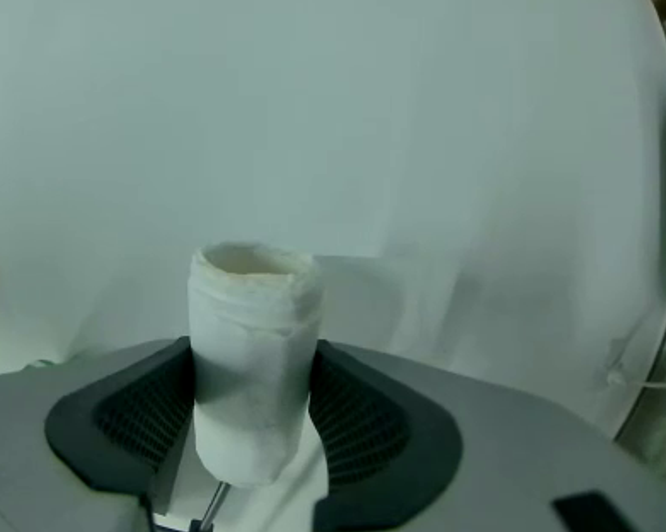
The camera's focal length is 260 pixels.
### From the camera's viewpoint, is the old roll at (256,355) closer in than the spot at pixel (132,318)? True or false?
True.

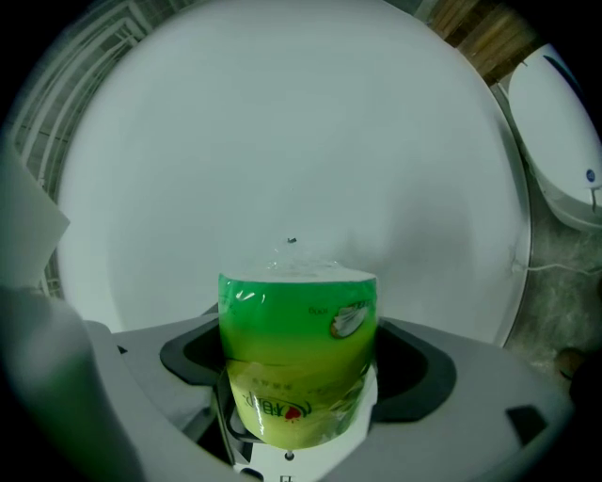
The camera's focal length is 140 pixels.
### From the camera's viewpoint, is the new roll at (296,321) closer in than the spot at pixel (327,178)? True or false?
True.

